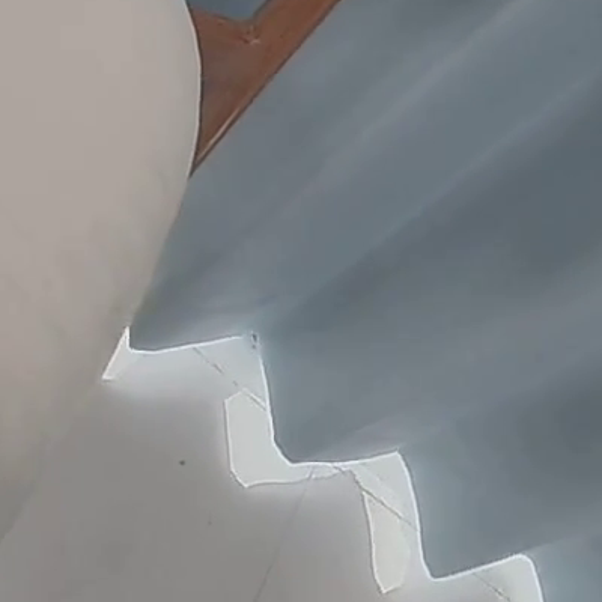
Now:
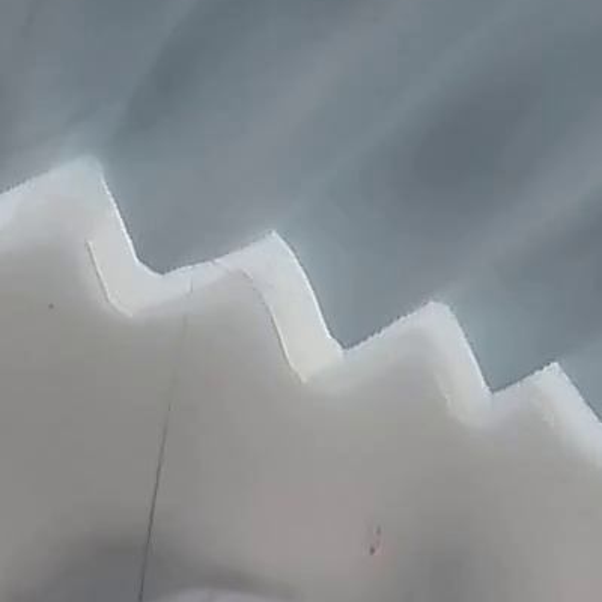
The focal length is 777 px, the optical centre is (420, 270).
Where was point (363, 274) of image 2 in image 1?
[472, 512]
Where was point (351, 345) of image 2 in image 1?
[441, 574]
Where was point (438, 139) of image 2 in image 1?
[576, 409]
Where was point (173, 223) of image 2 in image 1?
[317, 420]
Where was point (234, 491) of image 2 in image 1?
out of view
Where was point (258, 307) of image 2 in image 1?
[359, 513]
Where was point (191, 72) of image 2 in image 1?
[380, 297]
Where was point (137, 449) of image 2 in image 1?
out of view
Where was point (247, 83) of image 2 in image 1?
[429, 322]
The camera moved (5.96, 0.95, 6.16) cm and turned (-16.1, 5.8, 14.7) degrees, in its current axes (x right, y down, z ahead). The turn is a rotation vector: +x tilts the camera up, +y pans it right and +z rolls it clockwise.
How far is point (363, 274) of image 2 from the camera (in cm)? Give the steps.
In image 1: (472, 512)
Lens distortion: too large to triangulate
Estimated depth ≈ 78.8 cm
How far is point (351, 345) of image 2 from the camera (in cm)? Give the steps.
In image 1: (441, 574)
Lens distortion: too large to triangulate
Estimated depth ≈ 83.2 cm
